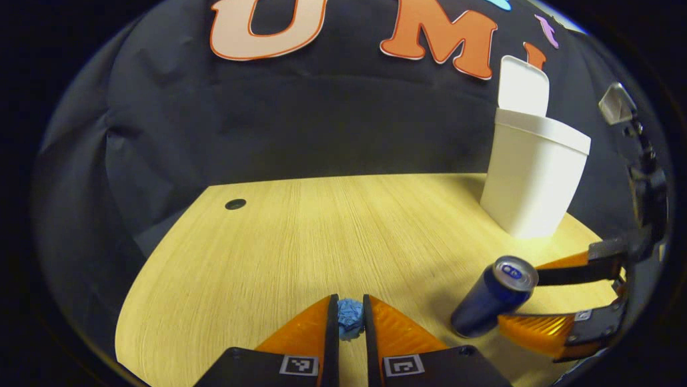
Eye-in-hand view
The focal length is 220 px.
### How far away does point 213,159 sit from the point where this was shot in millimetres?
~507mm

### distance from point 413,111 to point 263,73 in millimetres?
~422mm

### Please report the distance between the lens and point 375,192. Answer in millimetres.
~518mm

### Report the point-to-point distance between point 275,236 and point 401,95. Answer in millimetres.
~515mm

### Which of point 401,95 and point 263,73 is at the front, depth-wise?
point 263,73

